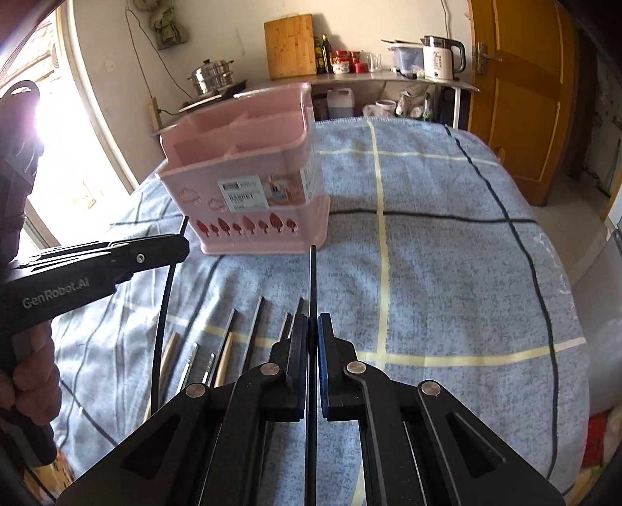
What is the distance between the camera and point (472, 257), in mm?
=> Close to 189 mm.
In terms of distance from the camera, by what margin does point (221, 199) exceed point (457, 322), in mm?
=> About 41 mm further away.
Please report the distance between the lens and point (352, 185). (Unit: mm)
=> Somewhere near 288 mm.
